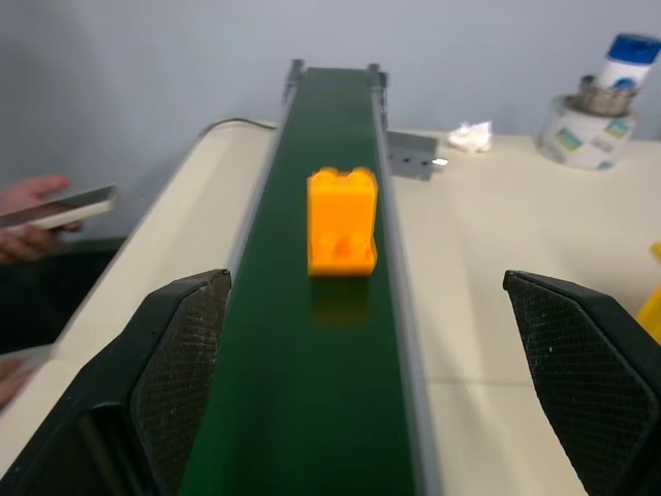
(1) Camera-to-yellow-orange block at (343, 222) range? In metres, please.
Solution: Roughly 0.185m
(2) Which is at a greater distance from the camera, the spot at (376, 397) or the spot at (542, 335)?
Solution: The spot at (376, 397)
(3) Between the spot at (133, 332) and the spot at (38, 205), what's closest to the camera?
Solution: The spot at (133, 332)
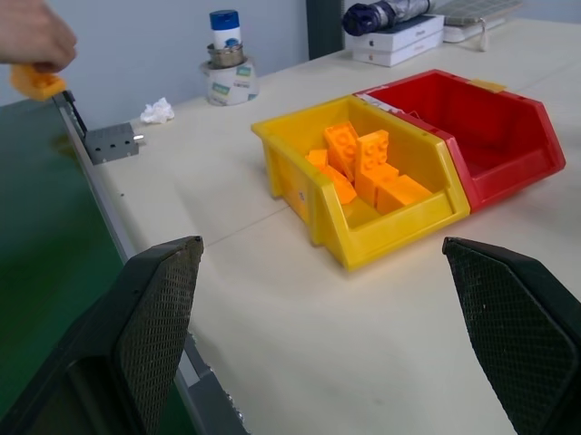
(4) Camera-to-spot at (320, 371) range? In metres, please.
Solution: Roughly 0.222m
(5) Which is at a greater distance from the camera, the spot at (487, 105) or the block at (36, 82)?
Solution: The block at (36, 82)
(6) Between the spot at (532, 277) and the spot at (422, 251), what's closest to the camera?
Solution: The spot at (532, 277)
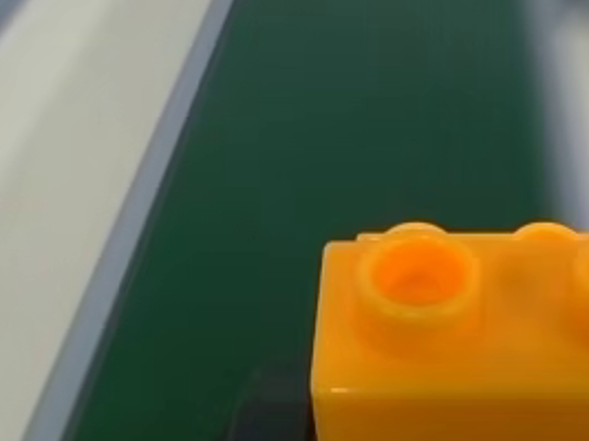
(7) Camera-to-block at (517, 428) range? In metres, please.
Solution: Roughly 0.067m
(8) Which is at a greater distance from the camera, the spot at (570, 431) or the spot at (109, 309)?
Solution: The spot at (109, 309)
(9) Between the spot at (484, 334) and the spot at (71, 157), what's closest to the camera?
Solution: The spot at (484, 334)
